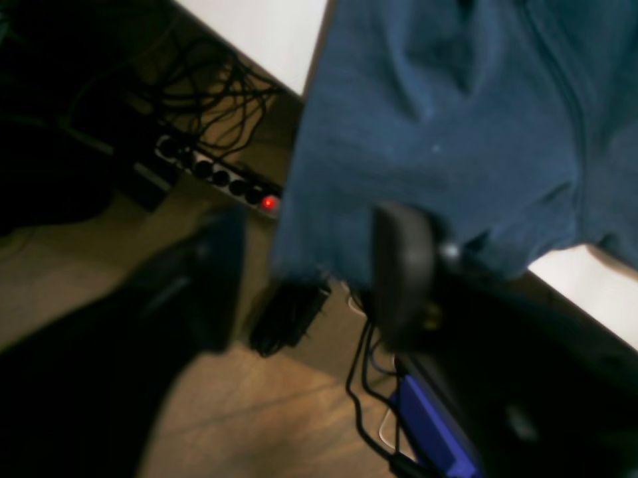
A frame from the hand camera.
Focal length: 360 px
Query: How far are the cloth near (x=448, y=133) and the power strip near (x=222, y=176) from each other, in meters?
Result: Around 0.677 meters.
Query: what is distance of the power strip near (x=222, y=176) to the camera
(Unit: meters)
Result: Around 0.789 meters.
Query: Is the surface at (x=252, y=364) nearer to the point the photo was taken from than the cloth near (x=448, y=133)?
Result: No.
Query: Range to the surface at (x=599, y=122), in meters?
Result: Around 0.178 meters.
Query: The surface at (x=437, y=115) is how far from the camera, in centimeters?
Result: Around 17.4 centimeters.
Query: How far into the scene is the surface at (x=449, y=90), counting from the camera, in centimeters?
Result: Around 17.0 centimeters.
